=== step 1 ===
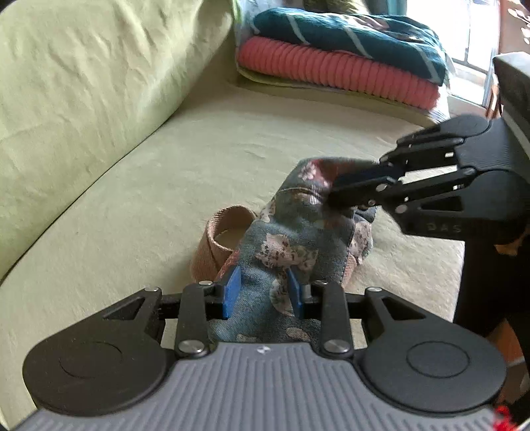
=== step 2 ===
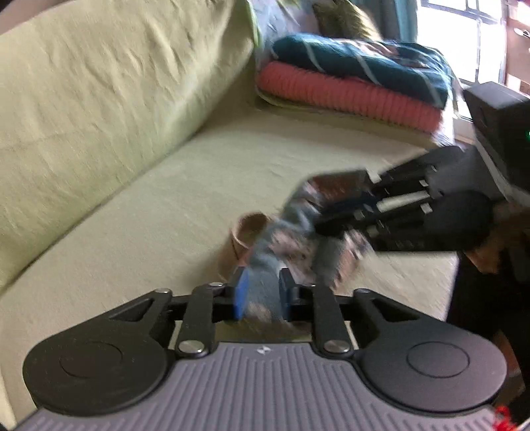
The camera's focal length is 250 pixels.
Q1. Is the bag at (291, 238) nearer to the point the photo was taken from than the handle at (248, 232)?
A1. yes

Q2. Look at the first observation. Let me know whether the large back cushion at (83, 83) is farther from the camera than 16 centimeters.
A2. yes

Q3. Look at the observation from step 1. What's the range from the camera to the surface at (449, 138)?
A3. 17 centimeters

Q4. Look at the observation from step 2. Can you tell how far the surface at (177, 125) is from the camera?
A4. 51 centimeters

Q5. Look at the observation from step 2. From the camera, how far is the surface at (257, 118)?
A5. 61 centimeters

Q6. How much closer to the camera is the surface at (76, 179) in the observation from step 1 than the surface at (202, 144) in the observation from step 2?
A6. 18 centimeters

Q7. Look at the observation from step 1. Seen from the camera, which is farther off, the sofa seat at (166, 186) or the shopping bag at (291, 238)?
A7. the sofa seat

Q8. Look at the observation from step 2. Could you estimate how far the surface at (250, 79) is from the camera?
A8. 64 centimeters

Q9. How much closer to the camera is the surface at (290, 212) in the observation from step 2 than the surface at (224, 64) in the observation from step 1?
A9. 31 centimeters

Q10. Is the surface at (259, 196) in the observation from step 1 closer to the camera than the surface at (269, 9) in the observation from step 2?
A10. yes

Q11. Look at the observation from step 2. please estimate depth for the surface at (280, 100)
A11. 65 centimeters

